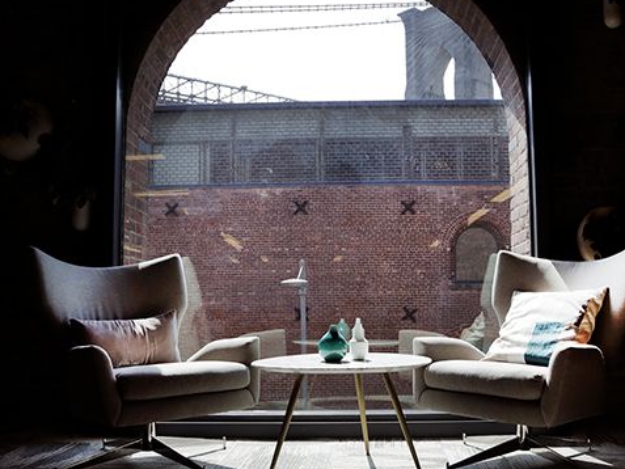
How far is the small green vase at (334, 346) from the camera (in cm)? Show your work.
Edge pixels: (333, 324), (333, 364)
Actual size ≈ 16.8 cm
Apparent size = 364 - 324 = 40 px
Focal length ≈ 690 px
Distance = focal length * actual size / apparent size = 690 * 16.8 / 40 = 289.8 cm
